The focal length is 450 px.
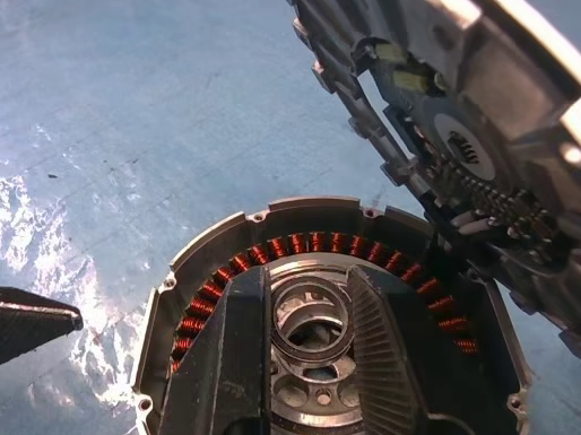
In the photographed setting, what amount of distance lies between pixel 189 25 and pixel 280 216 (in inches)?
9.19

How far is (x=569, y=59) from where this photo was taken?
53mm

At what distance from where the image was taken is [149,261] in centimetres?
17.1

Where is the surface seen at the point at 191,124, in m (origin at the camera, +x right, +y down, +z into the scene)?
(-0.051, -0.048, 0.230)

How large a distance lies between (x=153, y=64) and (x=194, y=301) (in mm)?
202

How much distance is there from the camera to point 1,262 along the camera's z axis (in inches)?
6.66

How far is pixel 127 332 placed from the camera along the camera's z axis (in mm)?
149

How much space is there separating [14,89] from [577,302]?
297 millimetres

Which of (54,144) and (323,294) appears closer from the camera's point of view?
(323,294)

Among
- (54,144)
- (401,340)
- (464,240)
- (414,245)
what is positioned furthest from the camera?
(54,144)

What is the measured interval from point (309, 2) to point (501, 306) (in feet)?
0.25

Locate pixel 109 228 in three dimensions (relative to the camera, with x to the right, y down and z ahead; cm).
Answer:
(-7.6, 0.5, 18.1)

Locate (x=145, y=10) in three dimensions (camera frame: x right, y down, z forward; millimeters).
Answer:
(-109, -156, 332)

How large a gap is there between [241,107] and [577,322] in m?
0.19

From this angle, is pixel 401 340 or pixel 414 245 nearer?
pixel 401 340

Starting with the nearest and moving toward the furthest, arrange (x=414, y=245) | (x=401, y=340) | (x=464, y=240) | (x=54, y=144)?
(x=401, y=340) → (x=464, y=240) → (x=414, y=245) → (x=54, y=144)

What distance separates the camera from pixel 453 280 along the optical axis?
0.361 feet

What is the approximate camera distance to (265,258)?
0.13 metres

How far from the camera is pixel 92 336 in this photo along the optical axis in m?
0.15

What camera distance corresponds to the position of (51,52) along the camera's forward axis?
0.29 meters

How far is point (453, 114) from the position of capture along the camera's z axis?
0.07m

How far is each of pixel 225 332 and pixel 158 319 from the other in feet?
0.15

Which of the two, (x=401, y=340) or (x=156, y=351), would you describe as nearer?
(x=401, y=340)
